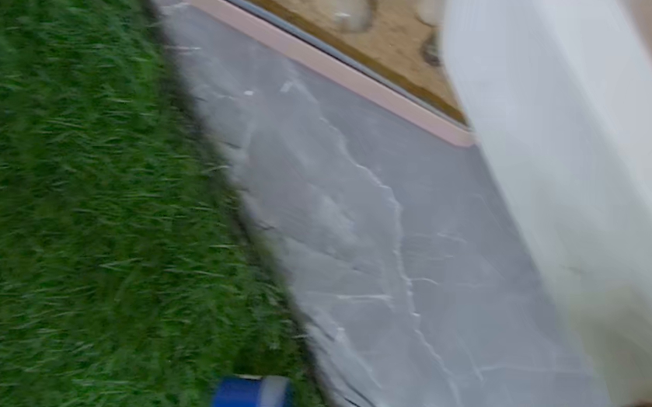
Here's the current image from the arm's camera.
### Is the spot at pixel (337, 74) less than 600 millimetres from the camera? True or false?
True.

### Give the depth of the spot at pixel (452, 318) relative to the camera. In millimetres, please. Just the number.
298

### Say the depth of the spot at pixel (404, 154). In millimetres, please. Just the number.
314

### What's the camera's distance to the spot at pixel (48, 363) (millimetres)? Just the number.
294

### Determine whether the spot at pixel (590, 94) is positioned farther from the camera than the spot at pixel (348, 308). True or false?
False.

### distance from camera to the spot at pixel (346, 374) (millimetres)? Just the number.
295

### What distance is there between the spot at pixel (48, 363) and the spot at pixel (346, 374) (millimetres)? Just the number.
157

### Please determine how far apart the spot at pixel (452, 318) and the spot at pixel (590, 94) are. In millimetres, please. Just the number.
229

